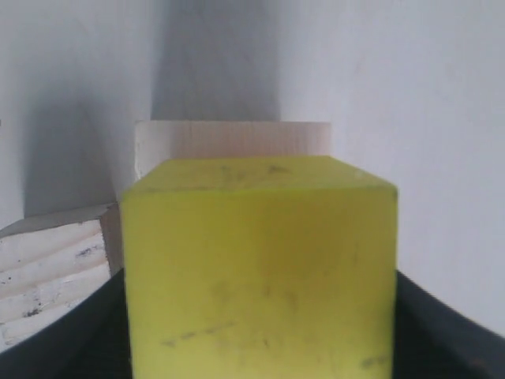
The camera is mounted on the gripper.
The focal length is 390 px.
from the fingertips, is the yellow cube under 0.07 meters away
yes

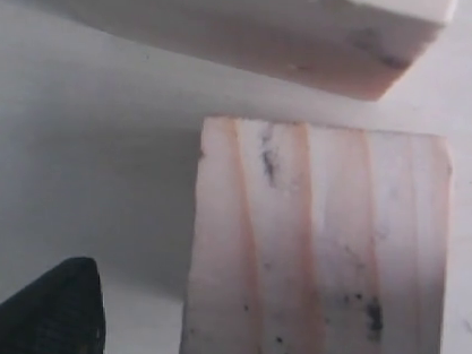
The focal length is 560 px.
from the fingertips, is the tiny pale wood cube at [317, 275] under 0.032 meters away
yes

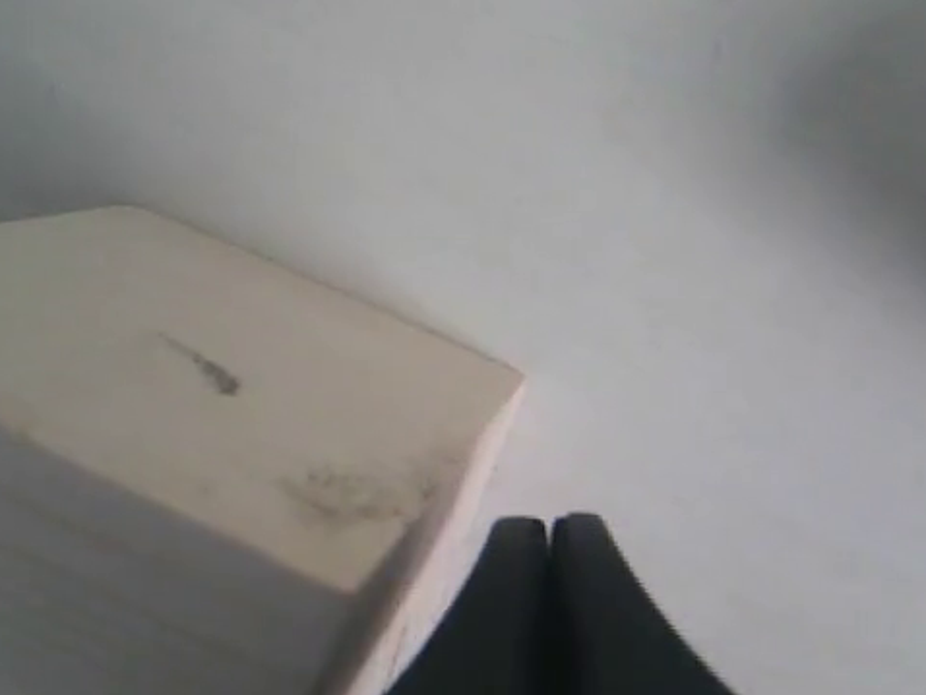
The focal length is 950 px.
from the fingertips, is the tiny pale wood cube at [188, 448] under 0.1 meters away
yes

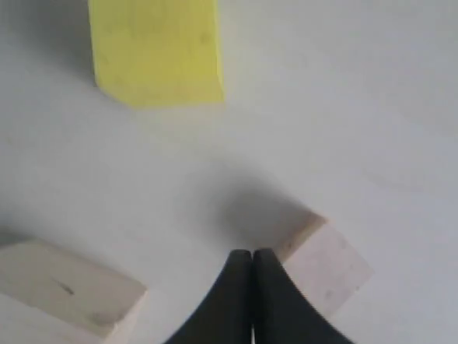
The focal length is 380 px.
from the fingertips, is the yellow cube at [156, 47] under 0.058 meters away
no

